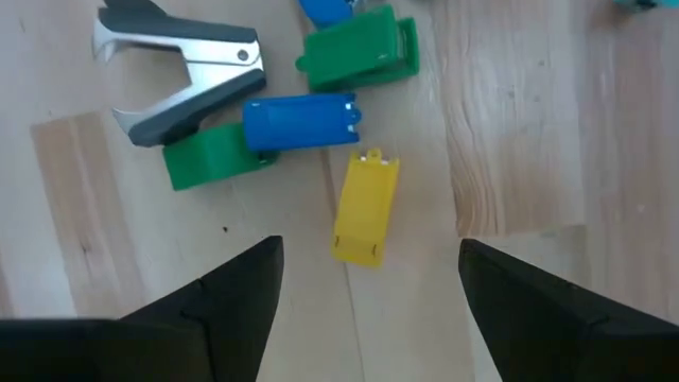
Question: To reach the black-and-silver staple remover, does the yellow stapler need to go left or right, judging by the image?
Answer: left

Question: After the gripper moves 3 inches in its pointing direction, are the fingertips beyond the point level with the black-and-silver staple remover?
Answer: yes

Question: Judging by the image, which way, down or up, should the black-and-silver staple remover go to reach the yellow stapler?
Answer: down

